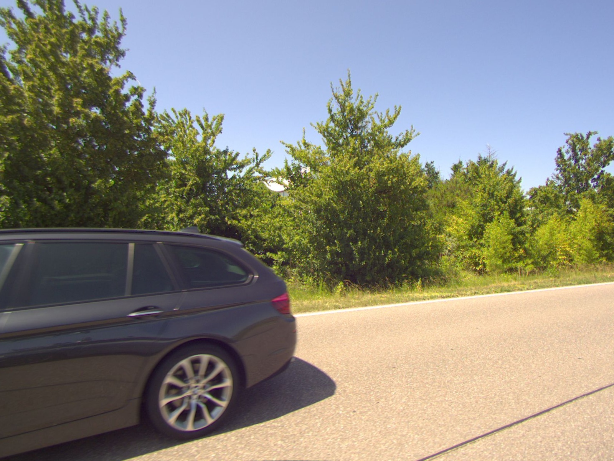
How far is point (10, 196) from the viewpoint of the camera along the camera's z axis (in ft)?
26.2

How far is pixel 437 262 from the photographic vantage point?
17271mm

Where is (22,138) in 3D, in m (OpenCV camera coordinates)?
(-6.15, -1.90, 7.98)

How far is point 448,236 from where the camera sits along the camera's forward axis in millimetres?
20535

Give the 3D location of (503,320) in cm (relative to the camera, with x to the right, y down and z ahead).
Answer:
(345, 151, 676)

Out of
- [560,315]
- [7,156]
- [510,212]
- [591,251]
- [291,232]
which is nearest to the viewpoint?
[560,315]

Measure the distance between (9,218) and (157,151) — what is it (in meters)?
3.49

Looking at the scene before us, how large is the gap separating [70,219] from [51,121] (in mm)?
2120

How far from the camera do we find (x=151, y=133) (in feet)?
29.5

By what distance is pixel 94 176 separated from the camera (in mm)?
8754

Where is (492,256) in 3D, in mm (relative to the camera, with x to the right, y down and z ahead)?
(8254, 1139, 17177)

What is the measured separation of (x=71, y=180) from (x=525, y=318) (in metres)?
9.78

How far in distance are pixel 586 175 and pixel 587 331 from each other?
80.6 feet

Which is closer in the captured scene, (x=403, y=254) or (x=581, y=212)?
(x=403, y=254)

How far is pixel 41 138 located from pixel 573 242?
25574 millimetres

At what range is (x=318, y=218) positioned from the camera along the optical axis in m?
12.4

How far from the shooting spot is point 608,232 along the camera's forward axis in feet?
77.0

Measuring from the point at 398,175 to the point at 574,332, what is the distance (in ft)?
28.1

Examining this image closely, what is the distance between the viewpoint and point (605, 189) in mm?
23822

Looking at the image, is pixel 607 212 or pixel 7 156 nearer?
pixel 7 156

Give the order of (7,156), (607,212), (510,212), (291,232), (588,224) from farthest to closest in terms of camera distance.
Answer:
(607,212)
(588,224)
(510,212)
(291,232)
(7,156)

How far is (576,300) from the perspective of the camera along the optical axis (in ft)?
29.6
